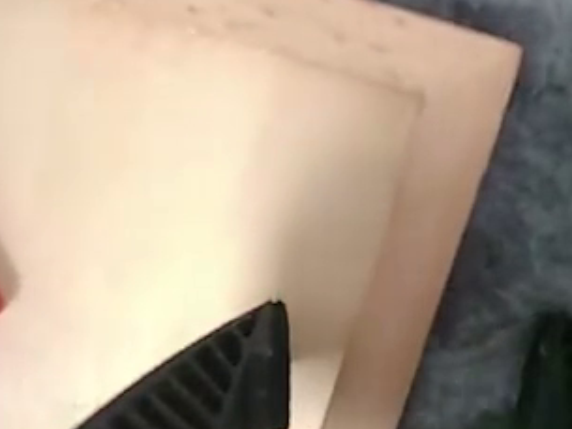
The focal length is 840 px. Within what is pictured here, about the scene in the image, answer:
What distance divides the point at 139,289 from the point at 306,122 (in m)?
0.04

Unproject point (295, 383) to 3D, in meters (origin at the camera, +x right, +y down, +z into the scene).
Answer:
(0.001, 0.025, 0.126)

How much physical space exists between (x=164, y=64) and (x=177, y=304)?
0.115 feet

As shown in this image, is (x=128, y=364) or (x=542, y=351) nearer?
(x=542, y=351)

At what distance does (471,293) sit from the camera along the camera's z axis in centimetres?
11.8

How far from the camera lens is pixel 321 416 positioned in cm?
12.6

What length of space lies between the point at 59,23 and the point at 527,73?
0.07 meters

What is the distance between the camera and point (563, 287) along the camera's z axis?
115mm

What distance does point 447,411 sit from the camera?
12.2 cm

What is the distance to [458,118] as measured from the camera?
106 millimetres

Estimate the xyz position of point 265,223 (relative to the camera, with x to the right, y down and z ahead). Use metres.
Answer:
(-0.003, 0.001, 0.122)

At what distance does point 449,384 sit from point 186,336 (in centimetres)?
3.9

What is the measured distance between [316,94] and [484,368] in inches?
1.80

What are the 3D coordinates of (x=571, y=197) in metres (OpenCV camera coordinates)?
(0.039, -0.002, 0.113)

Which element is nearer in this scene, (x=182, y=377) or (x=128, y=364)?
(x=182, y=377)

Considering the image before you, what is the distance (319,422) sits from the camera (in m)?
0.13

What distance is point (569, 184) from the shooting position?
11.2 cm

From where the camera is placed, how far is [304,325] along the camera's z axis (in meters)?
0.12

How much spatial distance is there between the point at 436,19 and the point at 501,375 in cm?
5.1

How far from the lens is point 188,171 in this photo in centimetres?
12.2
